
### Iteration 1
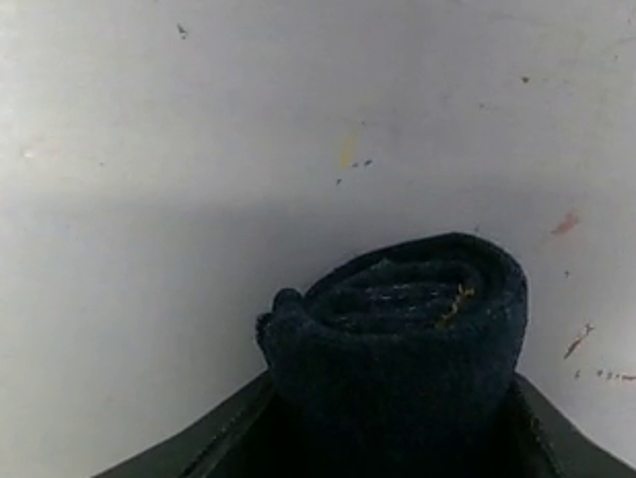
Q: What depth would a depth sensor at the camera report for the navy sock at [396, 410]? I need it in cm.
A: 11.9 cm.

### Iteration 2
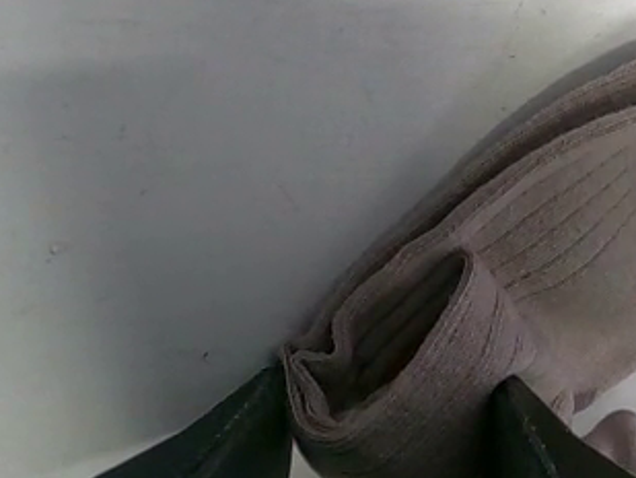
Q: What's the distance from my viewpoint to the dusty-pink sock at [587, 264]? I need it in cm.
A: 14.9 cm.
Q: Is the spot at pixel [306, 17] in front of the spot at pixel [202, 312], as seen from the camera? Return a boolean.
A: True
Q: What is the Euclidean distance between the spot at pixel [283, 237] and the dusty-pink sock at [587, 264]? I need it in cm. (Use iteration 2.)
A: 5.9 cm.

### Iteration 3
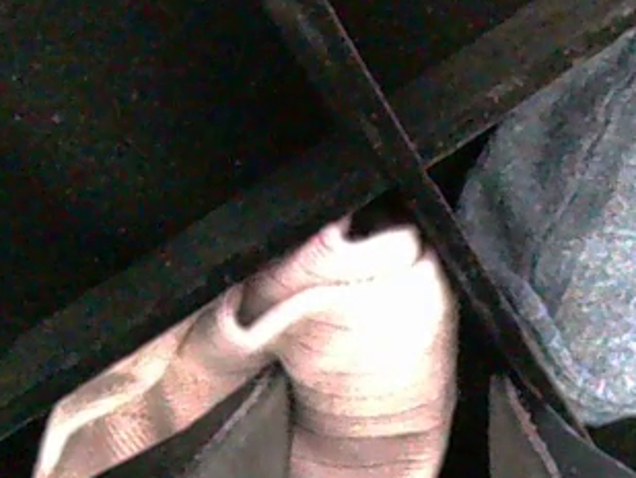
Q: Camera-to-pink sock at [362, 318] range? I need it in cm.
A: 12.5 cm.
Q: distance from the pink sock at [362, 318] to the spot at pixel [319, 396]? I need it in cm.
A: 1.8 cm.
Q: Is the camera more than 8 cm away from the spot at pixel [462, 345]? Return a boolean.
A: True
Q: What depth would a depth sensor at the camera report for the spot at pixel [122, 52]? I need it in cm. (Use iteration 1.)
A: 12.7 cm.
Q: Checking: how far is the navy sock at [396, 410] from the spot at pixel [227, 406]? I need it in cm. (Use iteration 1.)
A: 2.6 cm.
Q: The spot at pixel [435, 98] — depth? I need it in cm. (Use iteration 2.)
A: 13.0 cm.
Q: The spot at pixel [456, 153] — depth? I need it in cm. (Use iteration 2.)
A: 13.7 cm.
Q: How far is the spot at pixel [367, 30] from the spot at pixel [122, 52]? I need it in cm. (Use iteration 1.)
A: 3.8 cm.
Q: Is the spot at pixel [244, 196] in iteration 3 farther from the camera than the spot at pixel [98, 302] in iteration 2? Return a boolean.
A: True
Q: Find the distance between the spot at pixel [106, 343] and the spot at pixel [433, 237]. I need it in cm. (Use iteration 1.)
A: 6.0 cm.
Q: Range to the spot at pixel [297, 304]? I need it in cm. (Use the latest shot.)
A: 12.5 cm.
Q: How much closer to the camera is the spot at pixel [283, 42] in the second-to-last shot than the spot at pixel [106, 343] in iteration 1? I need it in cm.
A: 2.6 cm.
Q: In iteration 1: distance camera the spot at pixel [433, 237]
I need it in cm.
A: 14.8 cm.
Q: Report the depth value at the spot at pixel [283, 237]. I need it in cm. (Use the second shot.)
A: 13.4 cm.
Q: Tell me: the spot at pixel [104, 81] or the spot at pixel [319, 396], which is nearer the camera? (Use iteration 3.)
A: The spot at pixel [319, 396].
